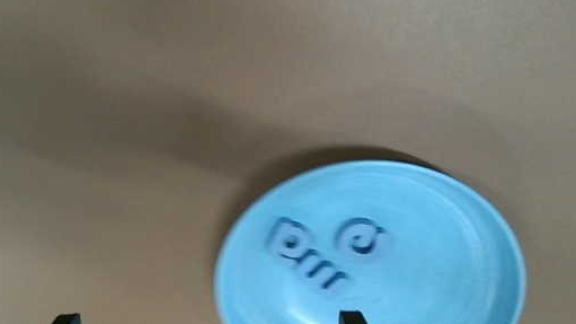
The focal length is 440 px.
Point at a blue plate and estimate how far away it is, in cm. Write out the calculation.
Pixel: (390, 241)
Edge pixels: (216, 303), (521, 254)
Size in pixels = √((521 - 216)² + (303 - 254)²) = 309 px
True size ≈ 19.7 cm
Depth = focal length × true size / size in pixels = 440 × 19.7 / 309 = 28.1 cm
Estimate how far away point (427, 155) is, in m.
0.271
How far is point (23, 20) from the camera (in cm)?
27.2
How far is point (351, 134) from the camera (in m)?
0.272
